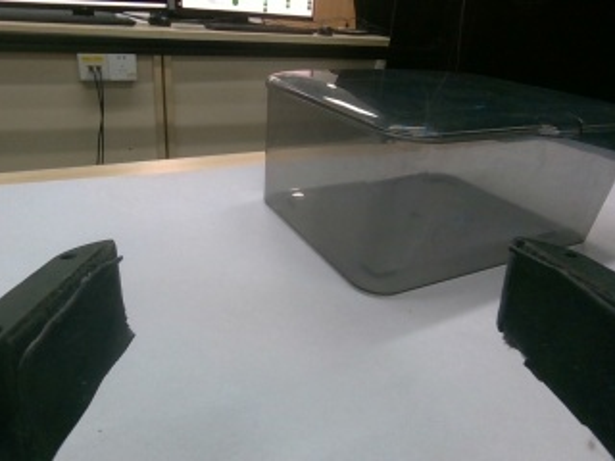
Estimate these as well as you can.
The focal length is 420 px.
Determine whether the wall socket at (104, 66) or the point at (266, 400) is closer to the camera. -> the point at (266, 400)
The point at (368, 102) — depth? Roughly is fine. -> 24 centimeters
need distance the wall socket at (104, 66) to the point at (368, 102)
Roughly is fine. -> 125 centimeters
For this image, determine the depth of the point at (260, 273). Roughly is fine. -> 26 centimeters
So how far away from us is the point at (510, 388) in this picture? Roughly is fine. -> 21 centimeters
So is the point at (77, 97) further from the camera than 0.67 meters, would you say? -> yes
